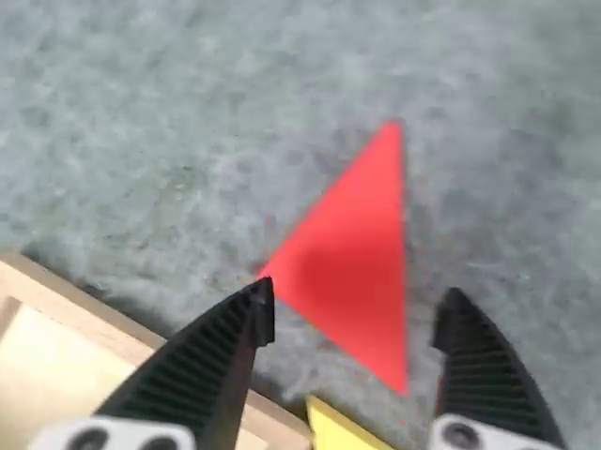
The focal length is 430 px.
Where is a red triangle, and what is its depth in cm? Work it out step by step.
Position in the image: (336, 269)
Edge pixels: (269, 260), (403, 257)
Apparent span = sqrt((403 - 269)^2 + (260 - 257)^2) = 134 px
Real span: about 4.7 cm
Depth = focal length * real span / apparent span = 430 * 4.7 / 134 = 15.1 cm
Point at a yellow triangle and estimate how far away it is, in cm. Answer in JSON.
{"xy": [334, 431], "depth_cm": 15.2}
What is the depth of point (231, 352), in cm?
9.8
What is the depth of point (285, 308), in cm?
15.1
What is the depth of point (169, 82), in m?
0.135
